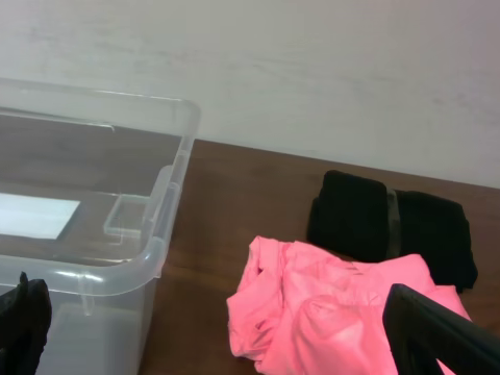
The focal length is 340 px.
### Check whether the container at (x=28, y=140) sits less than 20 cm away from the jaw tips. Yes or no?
No.

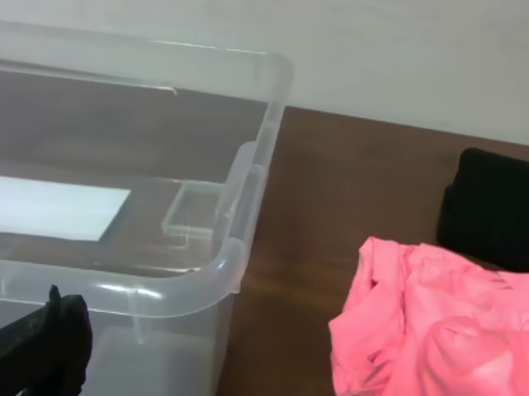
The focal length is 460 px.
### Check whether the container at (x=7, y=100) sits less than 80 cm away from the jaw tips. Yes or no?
Yes.

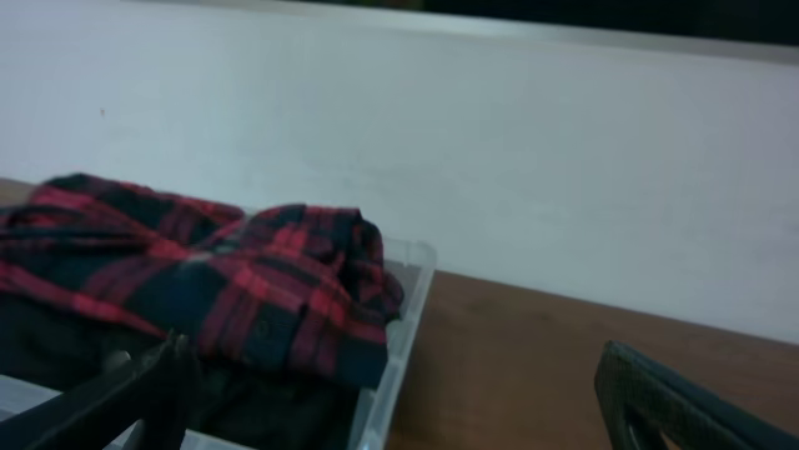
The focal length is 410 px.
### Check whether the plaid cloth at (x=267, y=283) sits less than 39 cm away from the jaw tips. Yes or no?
Yes.

